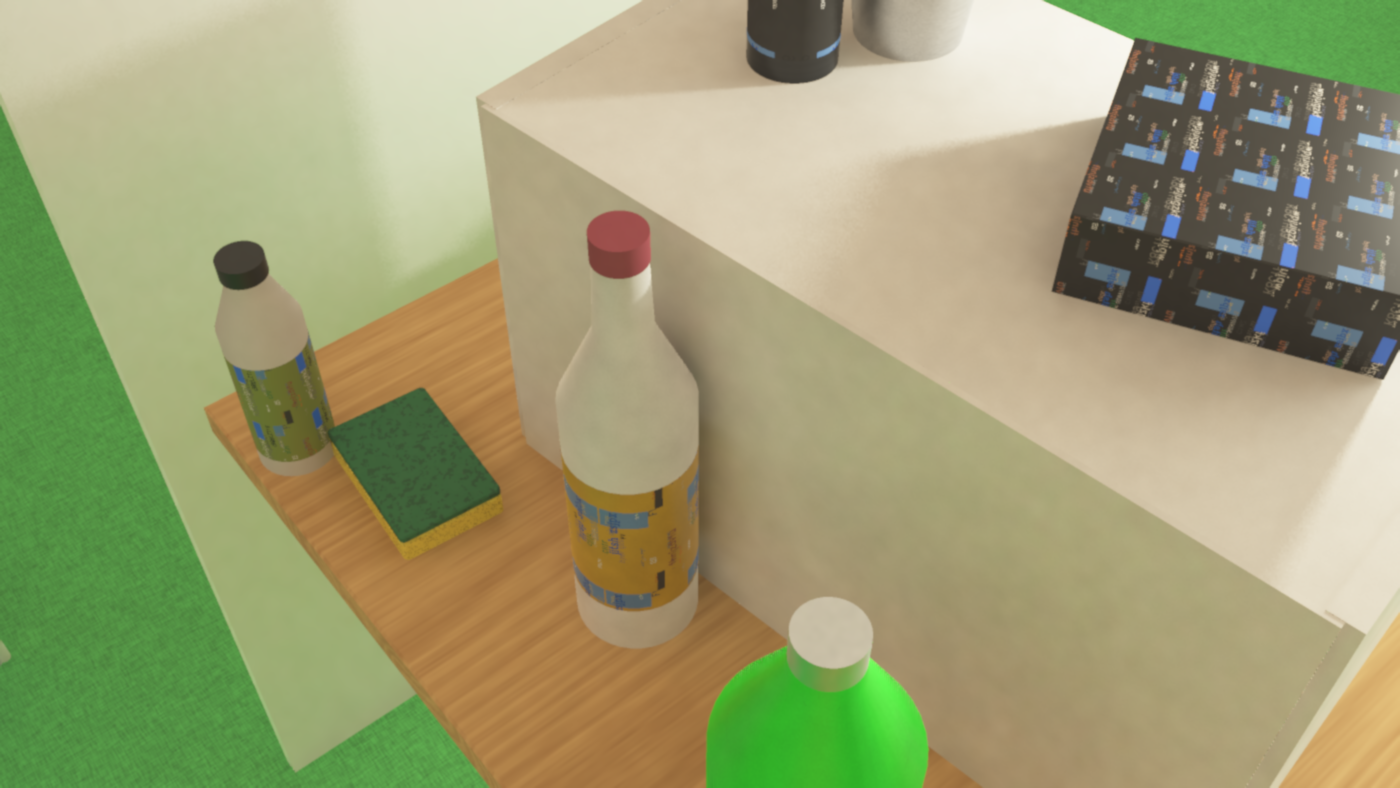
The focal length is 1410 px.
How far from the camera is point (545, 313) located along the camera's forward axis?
0.847m

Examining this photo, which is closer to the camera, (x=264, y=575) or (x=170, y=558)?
(x=264, y=575)

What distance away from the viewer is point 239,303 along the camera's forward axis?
850 millimetres

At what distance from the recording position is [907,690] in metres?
0.798

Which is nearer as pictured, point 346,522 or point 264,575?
point 346,522

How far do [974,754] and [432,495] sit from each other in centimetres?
37.3

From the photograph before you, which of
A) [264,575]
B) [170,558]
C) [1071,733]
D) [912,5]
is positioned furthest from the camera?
[170,558]

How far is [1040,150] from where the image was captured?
2.431 feet

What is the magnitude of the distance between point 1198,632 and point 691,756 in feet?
1.056

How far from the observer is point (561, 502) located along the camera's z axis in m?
0.937

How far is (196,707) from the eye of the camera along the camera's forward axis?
1.756 meters

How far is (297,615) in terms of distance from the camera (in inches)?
60.02

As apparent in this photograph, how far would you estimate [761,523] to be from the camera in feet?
2.648

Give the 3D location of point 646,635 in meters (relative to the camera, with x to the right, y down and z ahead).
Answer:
(-0.032, 0.146, 0.852)

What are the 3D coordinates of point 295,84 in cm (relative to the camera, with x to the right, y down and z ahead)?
(-32.4, -24.8, 113.0)

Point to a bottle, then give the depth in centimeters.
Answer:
(271, 363), 87.4 centimeters

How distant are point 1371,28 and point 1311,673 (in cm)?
260.5

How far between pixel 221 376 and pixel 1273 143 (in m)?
0.919
